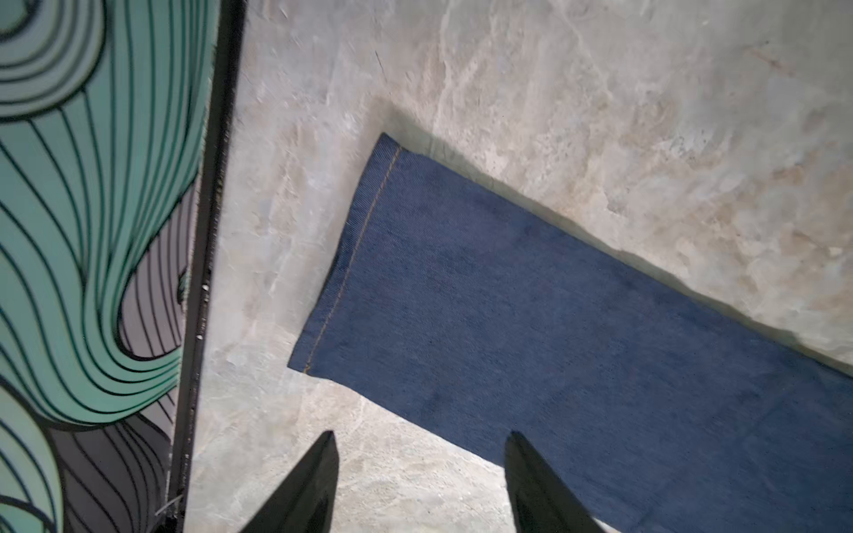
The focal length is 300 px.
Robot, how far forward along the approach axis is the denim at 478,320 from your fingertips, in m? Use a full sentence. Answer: Counting only the direction the gripper points, the denim at 478,320 is ahead of the jaw tips by 0.114 m.
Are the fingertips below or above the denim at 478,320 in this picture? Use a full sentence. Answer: In the picture, the fingertips are below the denim at 478,320.
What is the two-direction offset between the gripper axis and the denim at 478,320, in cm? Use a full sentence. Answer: To center the denim at 478,320 on the tool axis, the gripper moves 4.1 cm right and 3.9 cm down.
